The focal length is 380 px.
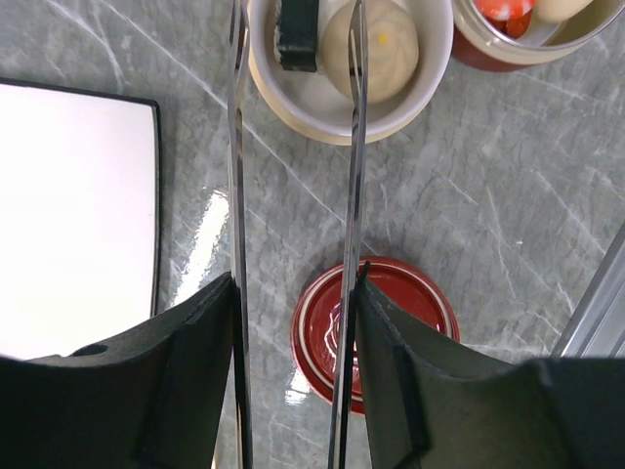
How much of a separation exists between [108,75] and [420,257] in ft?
0.822

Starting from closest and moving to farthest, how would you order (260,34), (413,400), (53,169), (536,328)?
(413,400) < (260,34) < (53,169) < (536,328)

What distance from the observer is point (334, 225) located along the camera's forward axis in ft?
0.918

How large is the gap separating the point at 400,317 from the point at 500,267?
0.234 meters

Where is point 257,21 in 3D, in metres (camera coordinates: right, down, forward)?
(-0.029, -0.115, 0.203)

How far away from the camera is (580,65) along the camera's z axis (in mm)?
270

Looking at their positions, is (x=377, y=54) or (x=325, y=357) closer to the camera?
(x=377, y=54)

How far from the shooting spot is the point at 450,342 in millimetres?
84

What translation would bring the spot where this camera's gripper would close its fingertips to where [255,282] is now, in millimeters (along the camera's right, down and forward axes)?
(-35, 16, 135)

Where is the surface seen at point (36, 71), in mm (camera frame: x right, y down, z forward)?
(-177, -106, 244)

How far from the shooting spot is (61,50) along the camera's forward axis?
0.242 meters

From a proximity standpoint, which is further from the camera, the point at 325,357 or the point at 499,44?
the point at 325,357

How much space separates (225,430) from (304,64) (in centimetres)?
27.8

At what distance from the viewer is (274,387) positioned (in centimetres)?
30.4

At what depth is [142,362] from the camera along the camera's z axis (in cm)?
6.6

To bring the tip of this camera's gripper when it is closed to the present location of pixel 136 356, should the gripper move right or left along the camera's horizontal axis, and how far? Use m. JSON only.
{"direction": "left", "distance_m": 0.026}

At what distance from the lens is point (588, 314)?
0.312 metres

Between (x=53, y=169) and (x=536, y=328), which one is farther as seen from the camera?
(x=536, y=328)

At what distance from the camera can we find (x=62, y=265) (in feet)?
0.851

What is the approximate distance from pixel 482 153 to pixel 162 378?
0.887 feet

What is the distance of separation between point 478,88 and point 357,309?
8.44 inches

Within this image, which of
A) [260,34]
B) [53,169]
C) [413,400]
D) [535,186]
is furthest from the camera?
[535,186]

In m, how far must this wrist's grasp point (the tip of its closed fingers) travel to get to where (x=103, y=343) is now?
0.078

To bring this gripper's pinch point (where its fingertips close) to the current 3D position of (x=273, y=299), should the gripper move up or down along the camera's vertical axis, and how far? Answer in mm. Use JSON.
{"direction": "down", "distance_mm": 29}

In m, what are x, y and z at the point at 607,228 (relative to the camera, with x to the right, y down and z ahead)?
(0.234, -0.007, 0.298)

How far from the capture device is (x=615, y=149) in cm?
28.5

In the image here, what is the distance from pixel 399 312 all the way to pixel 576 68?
0.274 meters
